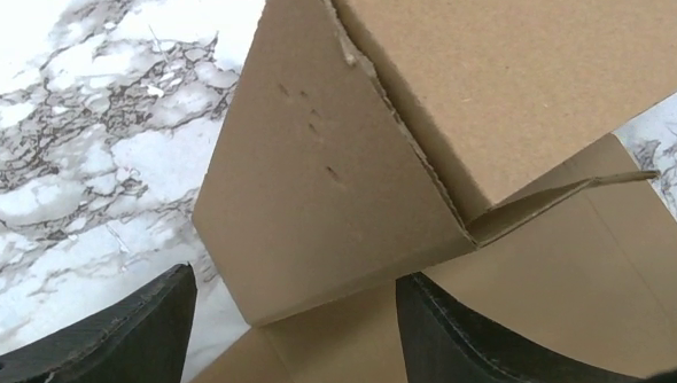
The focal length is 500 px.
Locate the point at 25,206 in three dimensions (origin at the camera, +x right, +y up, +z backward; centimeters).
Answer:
(-14.5, -0.7, -22.3)

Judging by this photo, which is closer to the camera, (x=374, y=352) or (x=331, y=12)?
(x=331, y=12)

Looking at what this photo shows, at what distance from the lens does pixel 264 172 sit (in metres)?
0.145

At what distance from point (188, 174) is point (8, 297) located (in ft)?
0.326

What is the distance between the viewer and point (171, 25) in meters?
0.290

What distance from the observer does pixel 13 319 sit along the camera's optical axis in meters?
0.203

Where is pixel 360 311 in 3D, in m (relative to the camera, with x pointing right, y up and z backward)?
(0.012, -0.064, -0.264)

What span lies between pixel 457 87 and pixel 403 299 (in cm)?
7.2

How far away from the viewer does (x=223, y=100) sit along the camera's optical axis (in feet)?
0.930

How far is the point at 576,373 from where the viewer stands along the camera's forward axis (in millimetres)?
71

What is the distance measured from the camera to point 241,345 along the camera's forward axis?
0.768ft

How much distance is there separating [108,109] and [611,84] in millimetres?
236

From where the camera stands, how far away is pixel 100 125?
0.251m

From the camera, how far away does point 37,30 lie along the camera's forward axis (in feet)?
0.847

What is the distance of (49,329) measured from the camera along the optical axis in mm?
208

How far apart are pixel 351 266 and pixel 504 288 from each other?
0.210 meters

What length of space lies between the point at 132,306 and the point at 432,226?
6.7cm

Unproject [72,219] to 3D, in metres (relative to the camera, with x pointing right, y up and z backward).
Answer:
(-0.126, -0.013, -0.228)

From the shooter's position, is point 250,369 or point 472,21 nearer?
point 472,21

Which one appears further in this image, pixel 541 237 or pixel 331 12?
pixel 541 237

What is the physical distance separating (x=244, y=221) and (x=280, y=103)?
0.229 feet

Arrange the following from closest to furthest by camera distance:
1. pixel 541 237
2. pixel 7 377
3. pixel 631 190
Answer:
pixel 7 377 → pixel 541 237 → pixel 631 190

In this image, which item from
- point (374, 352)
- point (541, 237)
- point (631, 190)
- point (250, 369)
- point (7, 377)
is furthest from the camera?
point (631, 190)
